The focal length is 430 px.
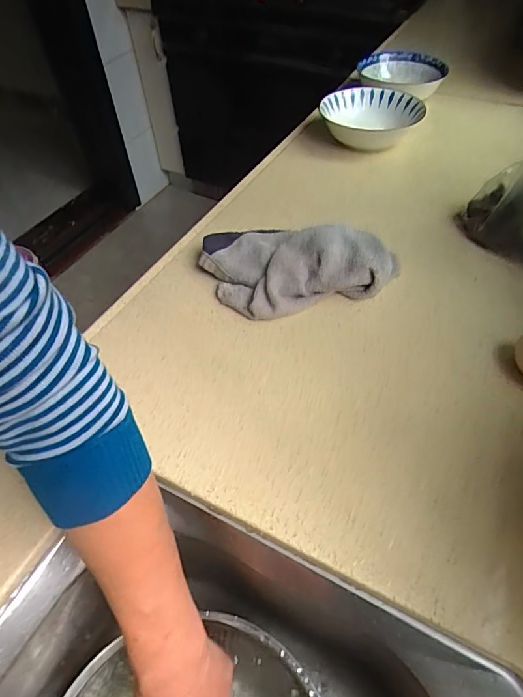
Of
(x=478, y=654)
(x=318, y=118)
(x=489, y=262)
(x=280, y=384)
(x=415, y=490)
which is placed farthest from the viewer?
(x=318, y=118)

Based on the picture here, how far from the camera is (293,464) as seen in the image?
0.382 m

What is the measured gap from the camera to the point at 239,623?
413 millimetres

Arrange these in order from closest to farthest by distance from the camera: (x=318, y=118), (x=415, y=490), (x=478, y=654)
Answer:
(x=478, y=654) → (x=415, y=490) → (x=318, y=118)

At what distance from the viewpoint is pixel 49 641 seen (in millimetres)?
367

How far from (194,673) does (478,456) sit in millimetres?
299

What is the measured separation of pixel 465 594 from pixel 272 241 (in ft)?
1.370

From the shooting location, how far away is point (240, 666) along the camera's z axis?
1.359ft

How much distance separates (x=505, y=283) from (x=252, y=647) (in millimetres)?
493

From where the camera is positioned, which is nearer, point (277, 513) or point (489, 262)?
point (277, 513)

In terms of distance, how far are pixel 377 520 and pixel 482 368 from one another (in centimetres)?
20.5

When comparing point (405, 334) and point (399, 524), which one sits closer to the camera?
point (399, 524)

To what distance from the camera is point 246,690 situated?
1.338ft

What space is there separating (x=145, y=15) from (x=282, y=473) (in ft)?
6.893

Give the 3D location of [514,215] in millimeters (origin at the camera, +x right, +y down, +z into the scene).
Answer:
(318, -167, 537)

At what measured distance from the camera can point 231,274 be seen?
0.525 meters

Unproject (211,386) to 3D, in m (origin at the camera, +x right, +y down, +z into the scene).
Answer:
(-0.051, 0.039, 0.437)

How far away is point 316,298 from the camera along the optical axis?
0.502 m

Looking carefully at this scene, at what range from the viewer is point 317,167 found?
0.744m

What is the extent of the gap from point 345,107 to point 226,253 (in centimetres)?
49.0

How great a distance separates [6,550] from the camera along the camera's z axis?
33.8 cm

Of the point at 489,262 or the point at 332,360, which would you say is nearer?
the point at 332,360

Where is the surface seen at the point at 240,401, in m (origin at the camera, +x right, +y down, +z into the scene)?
(-0.020, 0.053, 0.425)
